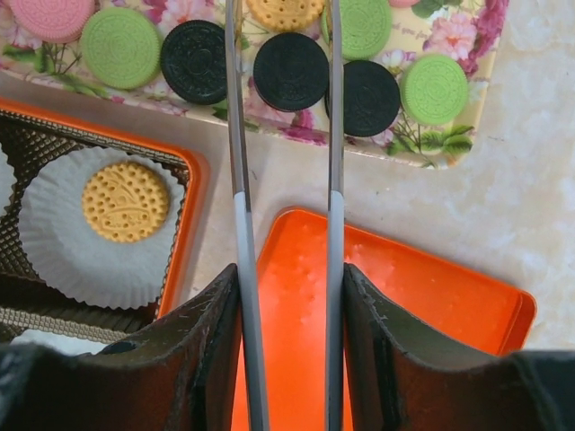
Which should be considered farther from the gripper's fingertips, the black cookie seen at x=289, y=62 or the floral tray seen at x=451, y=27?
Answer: floral tray
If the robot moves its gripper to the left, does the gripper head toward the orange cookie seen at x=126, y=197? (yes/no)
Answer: Yes.
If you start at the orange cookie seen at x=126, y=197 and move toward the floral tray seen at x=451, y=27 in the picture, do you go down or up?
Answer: up
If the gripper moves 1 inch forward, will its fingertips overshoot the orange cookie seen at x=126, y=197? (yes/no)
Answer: No.
